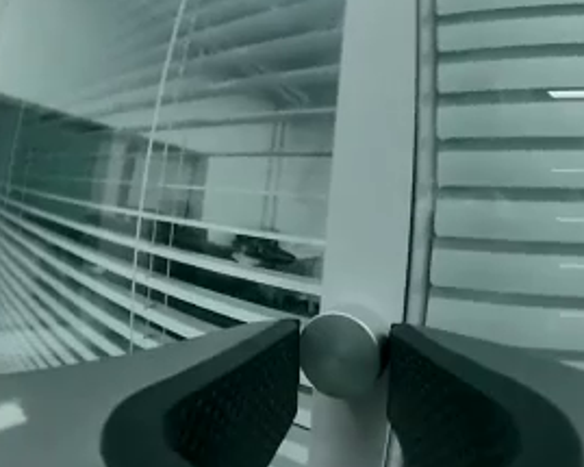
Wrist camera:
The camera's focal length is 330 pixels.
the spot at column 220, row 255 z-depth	8 in
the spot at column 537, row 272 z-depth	4 in
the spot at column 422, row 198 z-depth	5 in
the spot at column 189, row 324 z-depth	9 in
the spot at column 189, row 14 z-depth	9 in
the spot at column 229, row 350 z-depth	4 in
